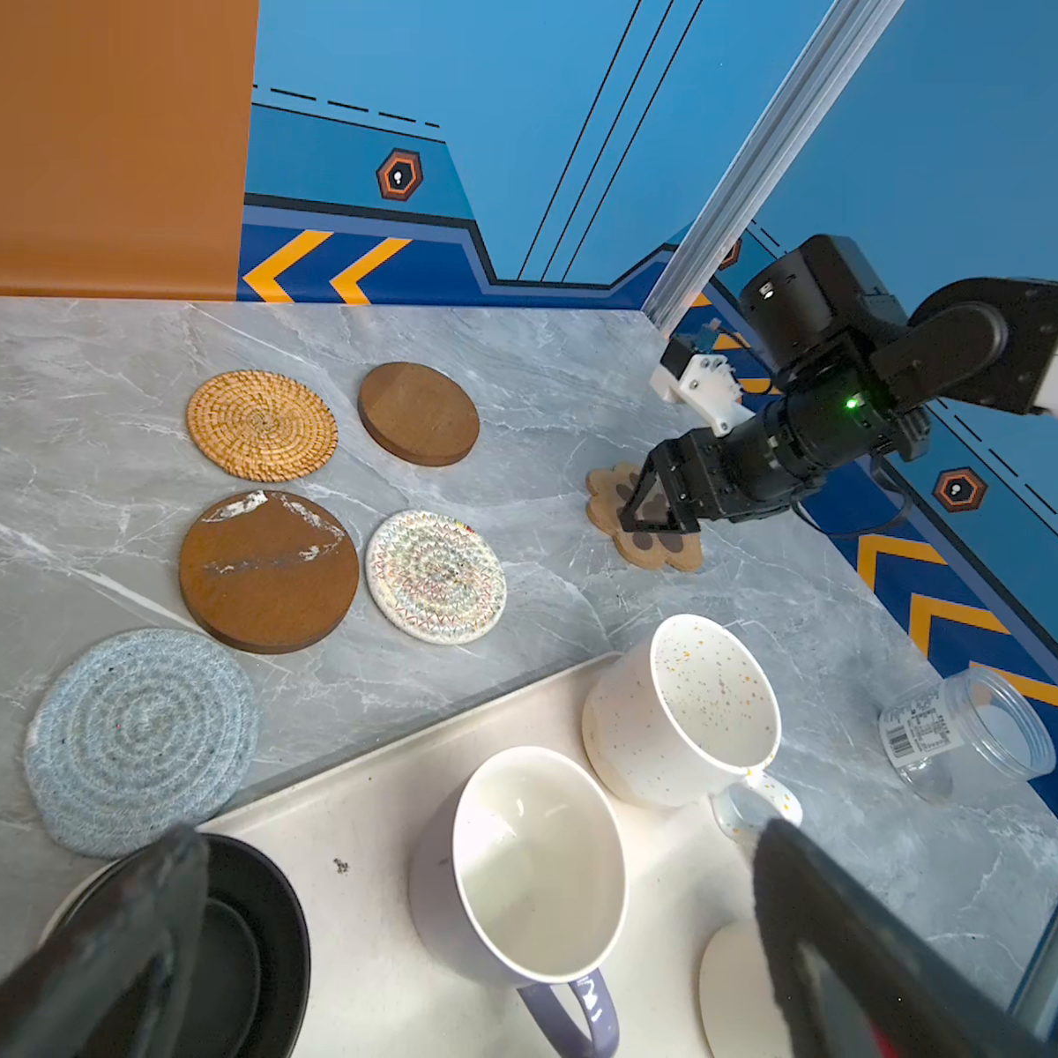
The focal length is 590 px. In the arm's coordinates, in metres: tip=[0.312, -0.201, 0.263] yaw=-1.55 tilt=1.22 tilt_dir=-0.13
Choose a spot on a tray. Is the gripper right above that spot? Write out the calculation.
Tray: at (341, 824)
Spot straight below the gripper: (299, 981)
Gap right in the image ≈ 0.022 m
Gap up in the image ≈ 0.072 m
Image right, in the arm's axes = (cos(yaw), sin(yaw)) = (cos(-1.55), sin(-1.55)) = (0.021, -1.000)
Image up, in the arm's axes = (-sin(yaw), cos(yaw)) = (1.000, 0.021)
Move = gap right × image right + gap up × image up = 0.022 × (0.021, -1.000) + 0.072 × (1.000, 0.021) = (0.072, -0.020) m
Target = tip + move = (0.312, -0.201) + (0.072, -0.020) = (0.384, -0.221) m
Length of the move = √(0.072² + (-0.020)²) = 0.075 m
Lined up (within 0.02 m)? 0.075 ≥ 0.02, so no
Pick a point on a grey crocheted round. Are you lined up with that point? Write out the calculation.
Grey crocheted round: at (142, 733)
Spot straight below the gripper: (299, 981)
Gap right in the image ≈ -0.086 m
Gap up in the image ≈ 0.101 m
Image right, in the arm's axes = (cos(yaw), sin(yaw)) = (cos(-1.55), sin(-1.55)) = (0.021, -1.000)
Image up, in the arm's axes = (-sin(yaw), cos(yaw)) = (1.000, 0.021)
Move = gap right × image right + gap up × image up = -0.086 × (0.021, -1.000) + 0.101 × (1.000, 0.021) = (0.099, 0.088) m
Target = tip + move = (0.312, -0.201) + (0.099, 0.088) = (0.411, -0.113) m
Length of the move = √(0.099² + 0.088²) = 0.132 m
Lined up (within 0.02 m)? 0.132 ≥ 0.02, so no
